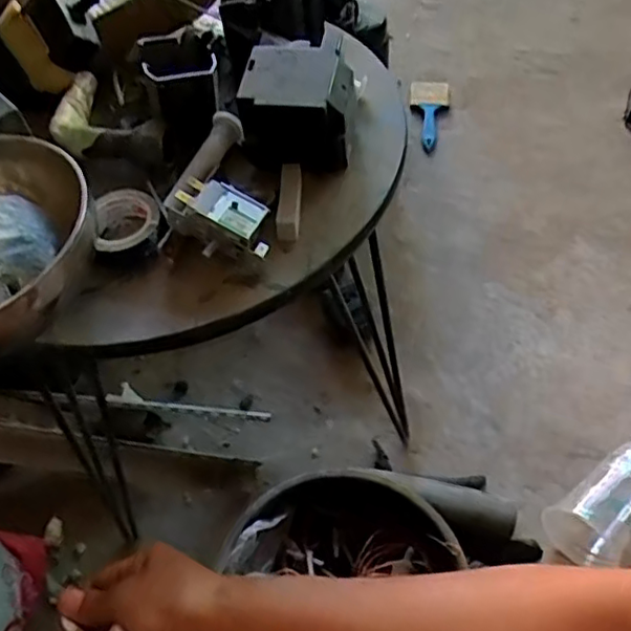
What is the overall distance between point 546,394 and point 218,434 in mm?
425

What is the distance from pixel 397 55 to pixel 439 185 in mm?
330

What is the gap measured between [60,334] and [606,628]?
0.321 m

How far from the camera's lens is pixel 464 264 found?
966mm

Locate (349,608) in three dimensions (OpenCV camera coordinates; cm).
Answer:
(1.8, 15.6, 34.8)

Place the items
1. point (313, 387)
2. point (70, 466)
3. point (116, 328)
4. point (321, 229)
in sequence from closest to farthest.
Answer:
1. point (116, 328)
2. point (321, 229)
3. point (70, 466)
4. point (313, 387)

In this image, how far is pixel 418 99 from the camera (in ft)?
3.807

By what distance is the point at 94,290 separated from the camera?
400 millimetres

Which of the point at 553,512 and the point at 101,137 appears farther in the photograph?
the point at 553,512

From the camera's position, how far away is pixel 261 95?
1.353 ft

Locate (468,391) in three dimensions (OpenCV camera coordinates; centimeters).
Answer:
(19.8, 9.9, 84.9)

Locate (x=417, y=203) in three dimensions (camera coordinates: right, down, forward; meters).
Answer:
(0.159, -0.174, 1.015)

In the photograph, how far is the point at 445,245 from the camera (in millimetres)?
991

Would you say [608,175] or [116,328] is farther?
[608,175]

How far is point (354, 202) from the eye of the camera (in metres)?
0.433

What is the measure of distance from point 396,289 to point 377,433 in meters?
0.216

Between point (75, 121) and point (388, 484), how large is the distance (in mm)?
427

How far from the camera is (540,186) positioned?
1048 mm

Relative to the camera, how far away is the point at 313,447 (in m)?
0.817

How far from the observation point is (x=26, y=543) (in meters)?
0.727

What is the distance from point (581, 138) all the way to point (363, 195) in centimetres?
79.6

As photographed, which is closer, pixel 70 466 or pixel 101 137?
pixel 101 137

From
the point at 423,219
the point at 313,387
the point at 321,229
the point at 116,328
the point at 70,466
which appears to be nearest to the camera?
the point at 116,328
